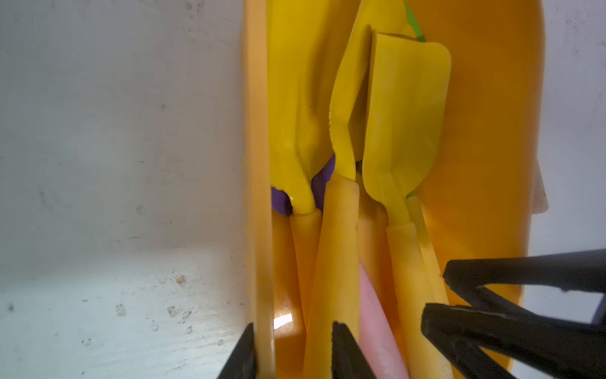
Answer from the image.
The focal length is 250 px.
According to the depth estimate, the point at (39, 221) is 10.1 centimeters from the camera.
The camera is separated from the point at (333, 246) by 12.5 centimeters.
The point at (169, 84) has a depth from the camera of 11.8 centimeters.
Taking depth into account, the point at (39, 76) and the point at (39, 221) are 5.4 centimeters apart.
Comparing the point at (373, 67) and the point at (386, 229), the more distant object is the point at (386, 229).
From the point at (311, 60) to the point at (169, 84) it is 7.0 centimeters.
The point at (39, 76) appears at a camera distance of 9.9 centimeters.
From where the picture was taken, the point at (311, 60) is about 13.1 centimeters away.
